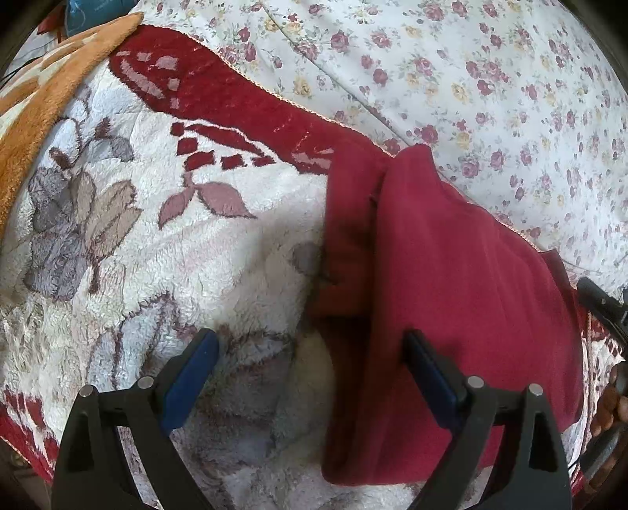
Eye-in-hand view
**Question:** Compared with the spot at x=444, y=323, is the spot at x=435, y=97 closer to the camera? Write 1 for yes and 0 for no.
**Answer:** 0

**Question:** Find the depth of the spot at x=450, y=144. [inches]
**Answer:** 9.7 inches

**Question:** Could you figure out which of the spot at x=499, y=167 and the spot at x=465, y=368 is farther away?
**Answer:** the spot at x=499, y=167

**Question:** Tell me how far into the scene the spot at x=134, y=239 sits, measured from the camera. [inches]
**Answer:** 4.0 inches

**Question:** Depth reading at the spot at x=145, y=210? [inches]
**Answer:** 4.4 inches

